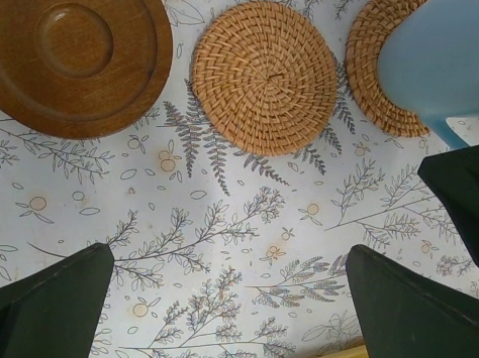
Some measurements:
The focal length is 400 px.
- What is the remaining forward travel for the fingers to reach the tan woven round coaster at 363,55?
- Around 17.3 cm forward.
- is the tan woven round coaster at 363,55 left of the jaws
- no
